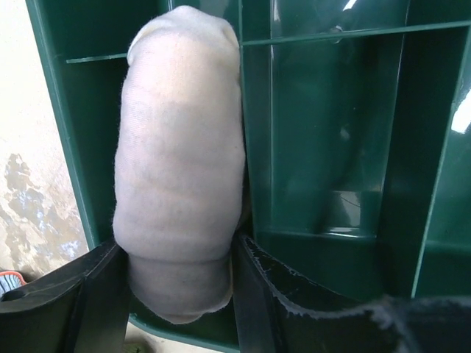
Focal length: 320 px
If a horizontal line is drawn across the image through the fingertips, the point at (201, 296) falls below it.
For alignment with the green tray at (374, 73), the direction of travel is right.
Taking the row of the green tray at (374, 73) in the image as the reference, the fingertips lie below it.
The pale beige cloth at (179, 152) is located 0.058 metres from the end effector's fingertips.
